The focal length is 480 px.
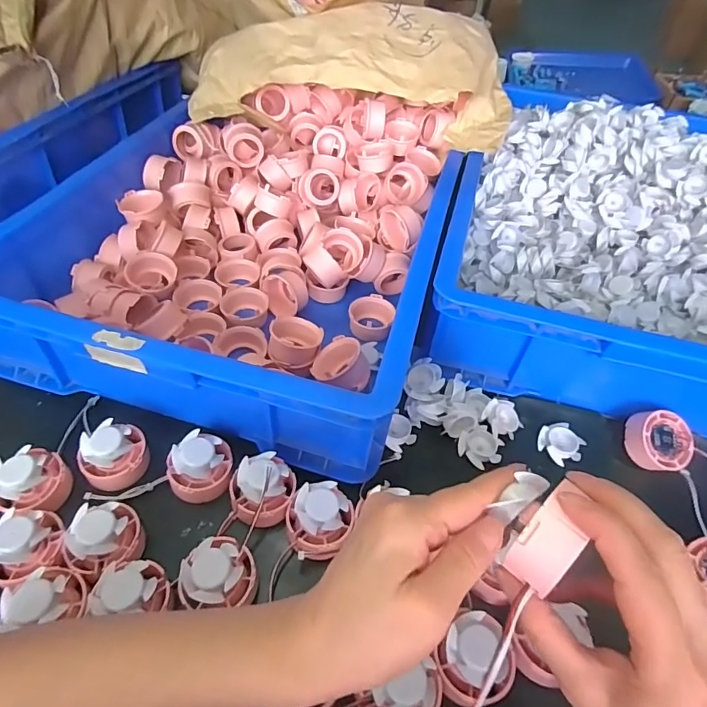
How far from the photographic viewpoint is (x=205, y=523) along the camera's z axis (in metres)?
0.399

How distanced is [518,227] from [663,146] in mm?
221

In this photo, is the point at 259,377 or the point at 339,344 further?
the point at 339,344

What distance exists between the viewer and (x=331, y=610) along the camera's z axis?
0.695ft

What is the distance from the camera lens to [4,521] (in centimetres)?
35.1

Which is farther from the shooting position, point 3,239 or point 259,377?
point 3,239

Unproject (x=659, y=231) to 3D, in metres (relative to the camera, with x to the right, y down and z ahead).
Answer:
(0.394, -0.158, 0.619)

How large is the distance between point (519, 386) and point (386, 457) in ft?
0.525

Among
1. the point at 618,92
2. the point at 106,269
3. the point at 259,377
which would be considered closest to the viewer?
the point at 259,377

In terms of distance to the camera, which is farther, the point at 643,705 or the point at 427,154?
the point at 427,154

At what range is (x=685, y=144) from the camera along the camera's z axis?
628mm

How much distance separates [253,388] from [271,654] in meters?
0.190

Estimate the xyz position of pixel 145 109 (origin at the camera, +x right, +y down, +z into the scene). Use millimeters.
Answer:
(-343, -402, 761)

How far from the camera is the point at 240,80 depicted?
2.015ft

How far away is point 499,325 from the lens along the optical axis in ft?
1.433

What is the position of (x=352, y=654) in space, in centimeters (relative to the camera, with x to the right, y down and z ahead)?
(-0.1, 12.4, 20.2)

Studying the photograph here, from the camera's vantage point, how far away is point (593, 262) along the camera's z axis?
23.79 inches

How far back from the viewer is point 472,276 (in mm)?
601

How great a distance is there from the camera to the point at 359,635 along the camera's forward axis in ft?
0.661

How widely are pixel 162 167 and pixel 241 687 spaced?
1.836 ft

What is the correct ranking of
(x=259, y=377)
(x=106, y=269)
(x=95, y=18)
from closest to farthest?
(x=259, y=377)
(x=106, y=269)
(x=95, y=18)

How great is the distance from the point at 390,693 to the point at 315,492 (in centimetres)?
13.8

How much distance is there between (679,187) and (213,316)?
0.599 m
